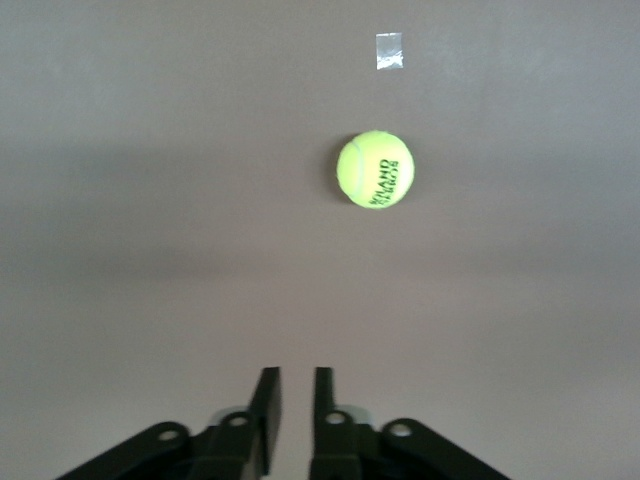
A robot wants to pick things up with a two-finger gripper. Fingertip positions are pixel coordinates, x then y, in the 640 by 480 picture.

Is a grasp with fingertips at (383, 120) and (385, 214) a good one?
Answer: Yes

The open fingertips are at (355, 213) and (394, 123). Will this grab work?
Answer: Yes

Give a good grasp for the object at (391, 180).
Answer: [[345, 207], [403, 128]]

